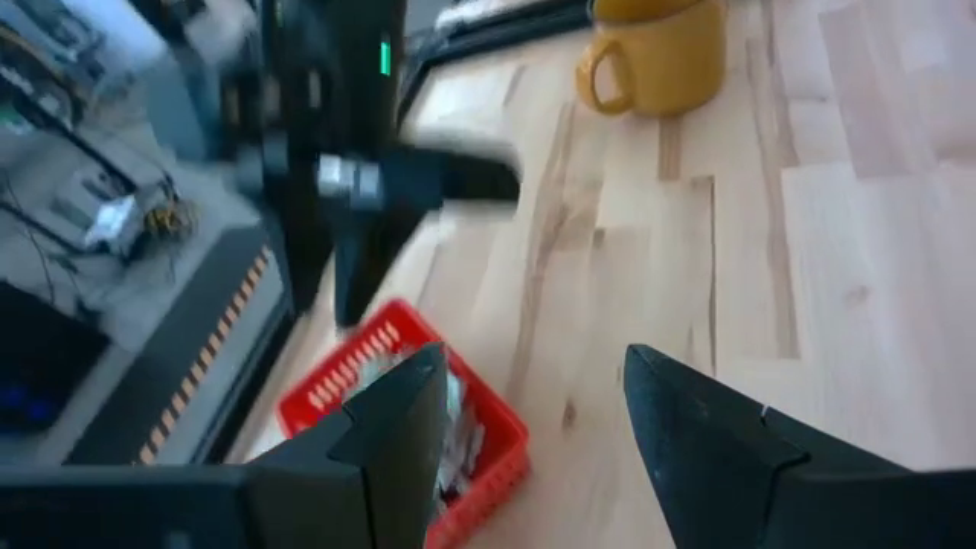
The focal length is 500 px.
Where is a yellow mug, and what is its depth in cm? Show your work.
Pixel: (656, 55)
Endpoints: (581, 59), (725, 59)
Apparent size = 725 - 581 = 144 px
True size ~ 11.8 cm
Depth = focal length * true size / apparent size = 500 * 11.8 / 144 = 41.0 cm
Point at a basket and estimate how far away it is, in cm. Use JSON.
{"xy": [491, 473], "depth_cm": 24.3}
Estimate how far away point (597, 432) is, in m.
0.292
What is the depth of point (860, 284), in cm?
28.4
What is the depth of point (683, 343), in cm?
30.4
